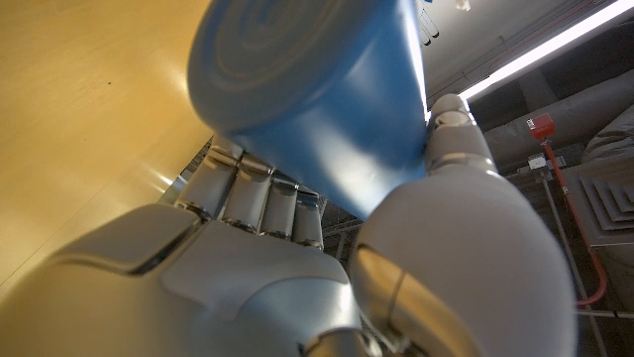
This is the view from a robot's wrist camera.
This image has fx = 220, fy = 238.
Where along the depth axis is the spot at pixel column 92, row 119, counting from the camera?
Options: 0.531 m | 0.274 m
0.274 m
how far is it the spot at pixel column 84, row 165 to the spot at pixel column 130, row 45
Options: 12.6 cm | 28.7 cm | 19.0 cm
19.0 cm
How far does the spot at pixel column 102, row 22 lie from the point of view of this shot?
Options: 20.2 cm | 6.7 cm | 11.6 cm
20.2 cm
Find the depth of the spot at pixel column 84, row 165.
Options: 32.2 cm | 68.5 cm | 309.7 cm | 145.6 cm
32.2 cm
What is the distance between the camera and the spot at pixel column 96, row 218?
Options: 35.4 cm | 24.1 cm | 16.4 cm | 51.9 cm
51.9 cm
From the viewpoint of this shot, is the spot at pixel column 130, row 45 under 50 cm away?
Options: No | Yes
Yes
